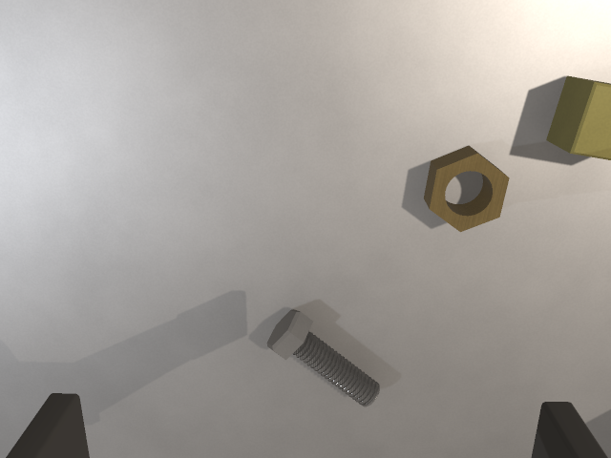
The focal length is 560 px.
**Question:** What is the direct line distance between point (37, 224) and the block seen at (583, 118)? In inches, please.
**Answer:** 8.1 inches

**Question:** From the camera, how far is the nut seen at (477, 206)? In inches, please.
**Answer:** 8.1 inches

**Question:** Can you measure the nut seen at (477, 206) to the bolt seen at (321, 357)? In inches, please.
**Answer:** 3.4 inches

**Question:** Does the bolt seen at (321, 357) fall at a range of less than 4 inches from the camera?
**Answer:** no

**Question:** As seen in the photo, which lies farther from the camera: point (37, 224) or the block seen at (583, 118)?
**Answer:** point (37, 224)

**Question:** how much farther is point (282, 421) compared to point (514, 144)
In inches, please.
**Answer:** 1.9 inches

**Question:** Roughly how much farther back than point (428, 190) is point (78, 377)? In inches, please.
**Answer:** 1.7 inches

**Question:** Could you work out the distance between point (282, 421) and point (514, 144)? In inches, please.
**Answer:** 6.1 inches

